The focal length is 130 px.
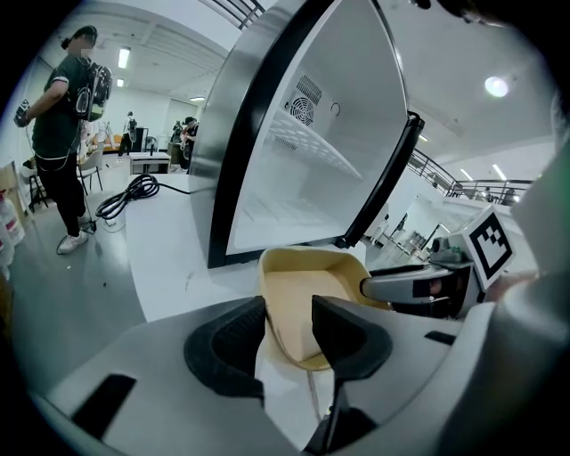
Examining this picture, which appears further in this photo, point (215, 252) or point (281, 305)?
point (215, 252)

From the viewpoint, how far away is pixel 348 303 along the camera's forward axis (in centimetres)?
7.6

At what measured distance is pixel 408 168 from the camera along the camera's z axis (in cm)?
269.6

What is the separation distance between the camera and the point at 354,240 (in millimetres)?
421

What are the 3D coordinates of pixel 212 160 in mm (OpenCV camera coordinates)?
(-83, -77, 127)

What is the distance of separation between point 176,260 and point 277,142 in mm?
342

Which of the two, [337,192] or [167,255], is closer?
[167,255]

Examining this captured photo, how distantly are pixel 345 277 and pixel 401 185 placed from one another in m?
4.116

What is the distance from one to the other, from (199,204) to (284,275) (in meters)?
0.160

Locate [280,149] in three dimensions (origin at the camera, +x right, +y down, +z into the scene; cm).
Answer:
(-2.0, -22.2, 33.2)

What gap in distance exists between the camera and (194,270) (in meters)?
0.171

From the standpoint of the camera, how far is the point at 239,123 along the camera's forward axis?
0.286 feet

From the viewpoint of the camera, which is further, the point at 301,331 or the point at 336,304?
the point at 301,331

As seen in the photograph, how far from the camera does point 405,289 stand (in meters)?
0.112

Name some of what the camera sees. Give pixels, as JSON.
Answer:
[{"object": "coiled cable", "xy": [130, 194]}, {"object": "person", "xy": [61, 134]}]

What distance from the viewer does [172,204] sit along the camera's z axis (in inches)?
10.09

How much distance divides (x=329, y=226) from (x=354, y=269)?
0.237 meters

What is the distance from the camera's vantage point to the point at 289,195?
450mm
